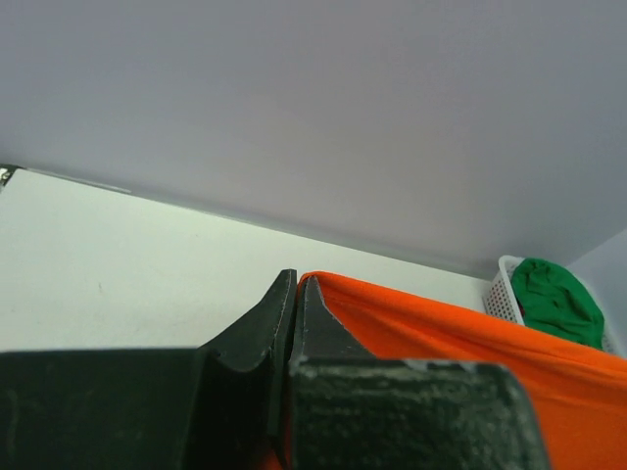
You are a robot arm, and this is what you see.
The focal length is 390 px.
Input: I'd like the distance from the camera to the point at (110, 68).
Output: About 502 mm
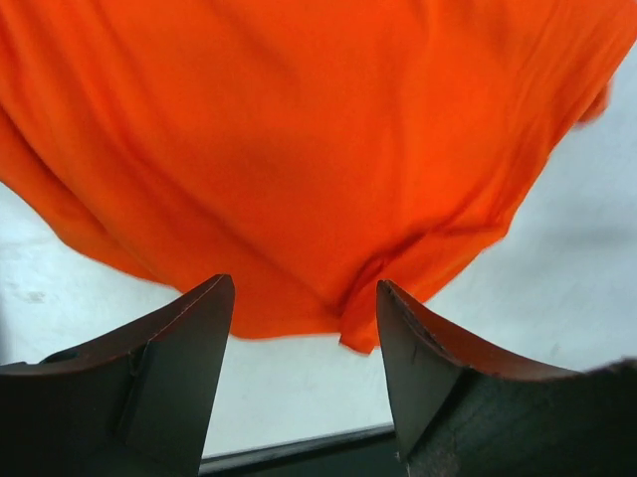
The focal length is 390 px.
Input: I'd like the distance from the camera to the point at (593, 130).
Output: About 349 mm
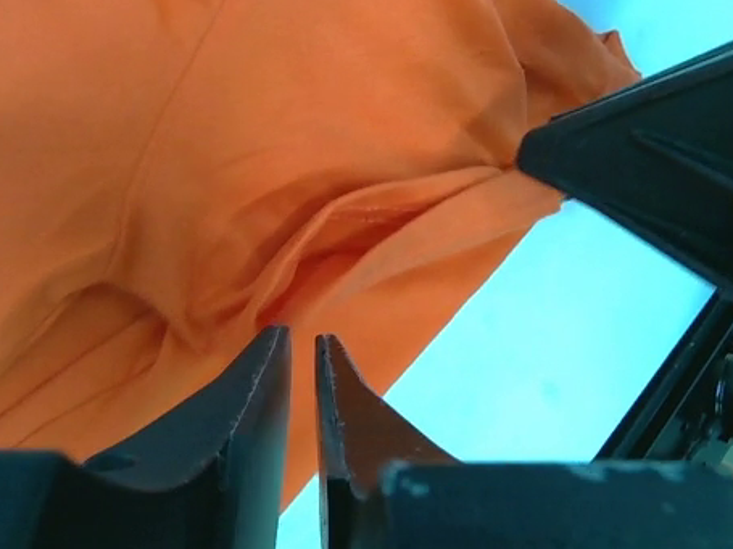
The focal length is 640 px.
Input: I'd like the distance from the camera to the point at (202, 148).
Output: About 187 mm
